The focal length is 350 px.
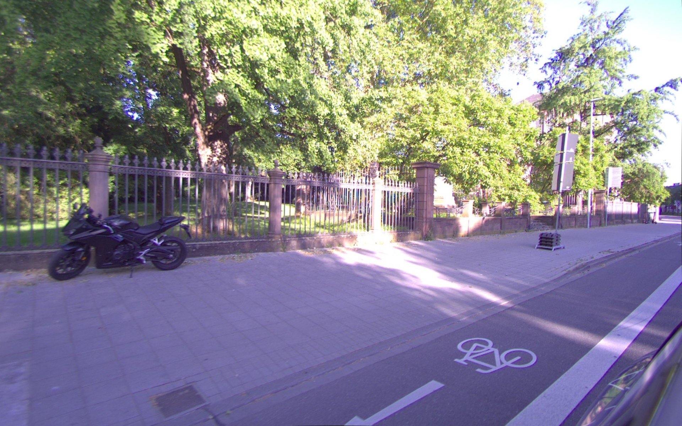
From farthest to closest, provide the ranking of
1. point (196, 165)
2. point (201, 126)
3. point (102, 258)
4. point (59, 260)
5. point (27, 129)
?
1. point (27, 129)
2. point (201, 126)
3. point (196, 165)
4. point (102, 258)
5. point (59, 260)

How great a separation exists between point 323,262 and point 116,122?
54.6ft

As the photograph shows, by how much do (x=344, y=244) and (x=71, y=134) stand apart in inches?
621

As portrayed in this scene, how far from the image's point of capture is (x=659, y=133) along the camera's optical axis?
36707 millimetres

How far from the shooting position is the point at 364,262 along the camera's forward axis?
26.1ft

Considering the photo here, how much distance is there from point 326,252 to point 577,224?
21906 mm

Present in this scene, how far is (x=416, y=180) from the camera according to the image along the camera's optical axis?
1275 centimetres

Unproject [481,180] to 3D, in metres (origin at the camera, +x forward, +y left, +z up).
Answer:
(12.46, -5.14, 0.95)

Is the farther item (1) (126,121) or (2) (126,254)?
(1) (126,121)

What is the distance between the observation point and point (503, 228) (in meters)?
16.5

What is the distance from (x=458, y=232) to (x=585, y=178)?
15188 millimetres

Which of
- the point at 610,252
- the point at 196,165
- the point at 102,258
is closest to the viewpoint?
the point at 102,258

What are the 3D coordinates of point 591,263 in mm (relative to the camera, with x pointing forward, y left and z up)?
(9023, -6540, -1357)

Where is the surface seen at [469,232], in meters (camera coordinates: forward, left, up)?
(14.59, -5.50, -0.93)

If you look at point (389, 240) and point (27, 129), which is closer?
point (389, 240)

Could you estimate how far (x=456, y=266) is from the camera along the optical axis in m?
8.12

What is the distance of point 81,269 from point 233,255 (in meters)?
2.74

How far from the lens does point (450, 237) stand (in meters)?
13.2

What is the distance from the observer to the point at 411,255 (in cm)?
920

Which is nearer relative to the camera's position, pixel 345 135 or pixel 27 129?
pixel 345 135

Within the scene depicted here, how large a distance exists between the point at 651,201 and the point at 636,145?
513 inches

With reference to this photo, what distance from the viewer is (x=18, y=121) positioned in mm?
14844

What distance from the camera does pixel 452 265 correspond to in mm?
8257
